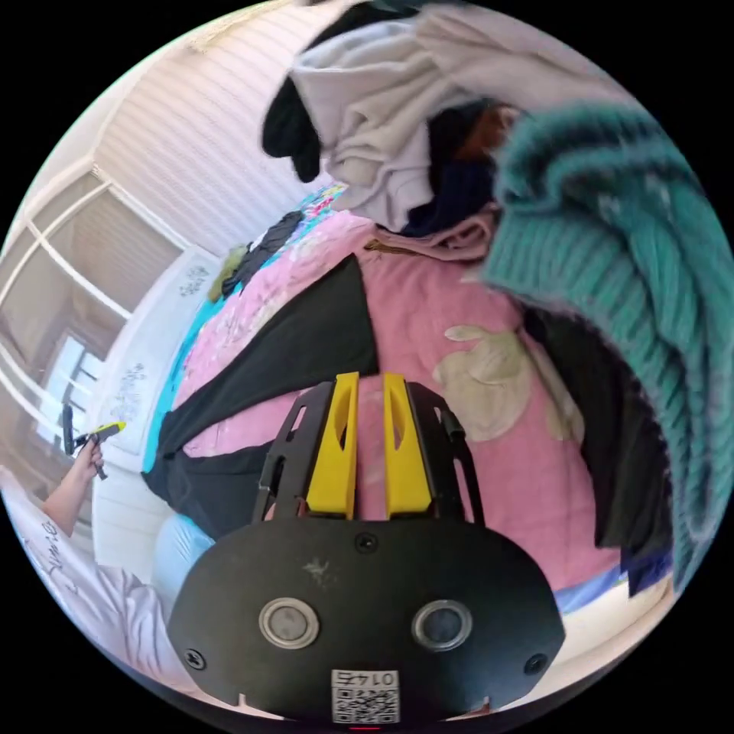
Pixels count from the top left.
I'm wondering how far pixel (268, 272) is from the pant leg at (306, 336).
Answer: Approx. 18.5 inches.
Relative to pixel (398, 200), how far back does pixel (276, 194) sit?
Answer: Approx. 44.0 inches.
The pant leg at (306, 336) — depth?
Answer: Approx. 11.8 inches.
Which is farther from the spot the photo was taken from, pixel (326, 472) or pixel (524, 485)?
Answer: Pixel (524, 485).
